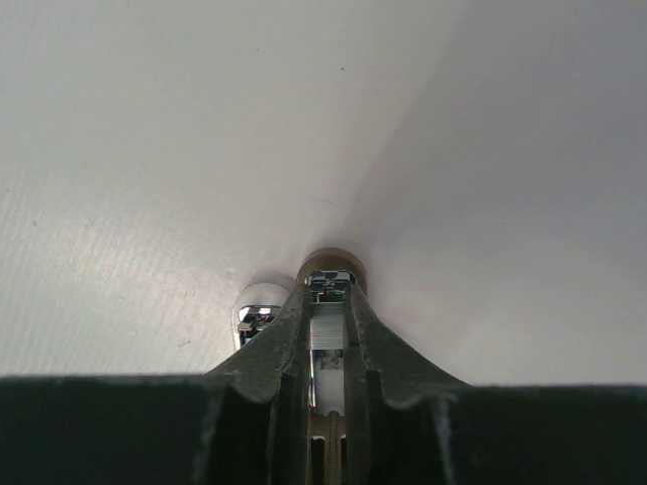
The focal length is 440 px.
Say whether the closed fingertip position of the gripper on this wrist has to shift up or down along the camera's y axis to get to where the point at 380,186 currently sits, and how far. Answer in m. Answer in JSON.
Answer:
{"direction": "up", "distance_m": 0.038}

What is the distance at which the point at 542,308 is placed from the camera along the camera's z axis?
0.556ft

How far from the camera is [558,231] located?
0.160 m

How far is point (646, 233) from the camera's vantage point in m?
0.157

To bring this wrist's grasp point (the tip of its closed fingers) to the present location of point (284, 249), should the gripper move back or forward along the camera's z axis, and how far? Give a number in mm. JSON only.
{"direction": "forward", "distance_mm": 23}

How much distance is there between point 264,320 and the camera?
17.7 cm

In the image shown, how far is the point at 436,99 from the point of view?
0.495 feet

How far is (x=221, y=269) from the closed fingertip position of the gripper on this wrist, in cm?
5.2

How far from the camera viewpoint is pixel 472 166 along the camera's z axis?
0.513ft

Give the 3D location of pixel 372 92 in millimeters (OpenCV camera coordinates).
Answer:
(17, -53, 152)

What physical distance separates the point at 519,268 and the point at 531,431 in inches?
5.80

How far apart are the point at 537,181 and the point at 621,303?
61mm

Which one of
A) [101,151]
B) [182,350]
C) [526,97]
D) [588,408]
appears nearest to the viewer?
[588,408]

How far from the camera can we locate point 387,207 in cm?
16.4

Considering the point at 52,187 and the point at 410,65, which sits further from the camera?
the point at 52,187

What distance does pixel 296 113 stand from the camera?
157mm

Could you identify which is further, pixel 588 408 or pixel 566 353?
pixel 566 353

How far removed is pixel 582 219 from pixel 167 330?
17.3 centimetres

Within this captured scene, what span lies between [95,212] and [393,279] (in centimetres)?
12.3

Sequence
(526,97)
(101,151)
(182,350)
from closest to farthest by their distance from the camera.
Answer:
1. (526,97)
2. (101,151)
3. (182,350)

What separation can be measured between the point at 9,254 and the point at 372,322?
16.7 centimetres

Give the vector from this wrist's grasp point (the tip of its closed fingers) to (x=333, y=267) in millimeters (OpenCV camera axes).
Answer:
(2, -8, 17)

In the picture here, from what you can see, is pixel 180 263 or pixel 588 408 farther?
pixel 180 263

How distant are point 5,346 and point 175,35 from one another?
0.159 metres

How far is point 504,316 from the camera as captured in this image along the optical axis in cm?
17.2

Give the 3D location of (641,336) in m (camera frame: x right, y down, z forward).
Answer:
(0.127, 0.038, 0.169)

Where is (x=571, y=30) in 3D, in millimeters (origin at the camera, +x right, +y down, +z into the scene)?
(82, -70, 140)
